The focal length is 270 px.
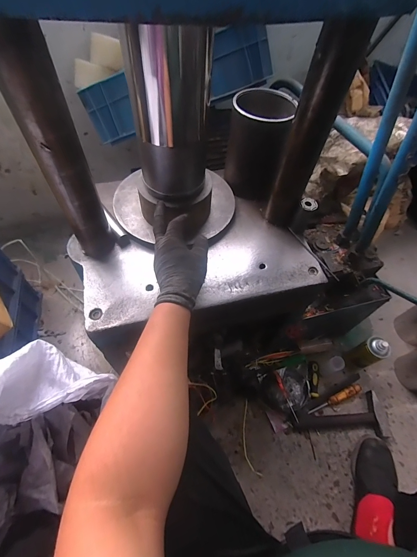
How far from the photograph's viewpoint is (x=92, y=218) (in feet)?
1.577

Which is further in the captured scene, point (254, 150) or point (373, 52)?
point (373, 52)

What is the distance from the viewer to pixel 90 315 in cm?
47.2

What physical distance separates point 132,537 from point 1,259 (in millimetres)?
766

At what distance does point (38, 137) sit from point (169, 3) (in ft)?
0.718

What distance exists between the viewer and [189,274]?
16.42 inches

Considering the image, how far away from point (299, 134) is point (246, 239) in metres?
0.214

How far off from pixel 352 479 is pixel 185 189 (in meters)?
0.849

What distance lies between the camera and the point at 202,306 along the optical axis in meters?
0.491

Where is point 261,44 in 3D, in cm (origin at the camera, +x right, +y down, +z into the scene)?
(11.3, -50.0, 58.0)

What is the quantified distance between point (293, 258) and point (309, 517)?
0.648 m

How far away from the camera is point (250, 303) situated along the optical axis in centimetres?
74.4

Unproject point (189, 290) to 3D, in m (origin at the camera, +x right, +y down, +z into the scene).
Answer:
(-0.029, 0.017, 0.411)

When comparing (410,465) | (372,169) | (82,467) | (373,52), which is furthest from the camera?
(373,52)

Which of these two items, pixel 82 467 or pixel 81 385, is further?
pixel 81 385

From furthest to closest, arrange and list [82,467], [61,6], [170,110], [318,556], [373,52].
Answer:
[373,52] > [170,110] > [318,556] > [82,467] > [61,6]

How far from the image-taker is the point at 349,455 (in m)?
0.753

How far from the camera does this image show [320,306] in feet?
2.339

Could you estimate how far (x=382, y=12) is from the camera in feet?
0.969

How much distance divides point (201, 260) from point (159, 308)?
4.15 inches

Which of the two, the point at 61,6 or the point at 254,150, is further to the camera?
the point at 254,150

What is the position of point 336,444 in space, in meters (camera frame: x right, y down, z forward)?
(0.360, 0.468, 0.765)

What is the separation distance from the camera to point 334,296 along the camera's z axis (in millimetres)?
734
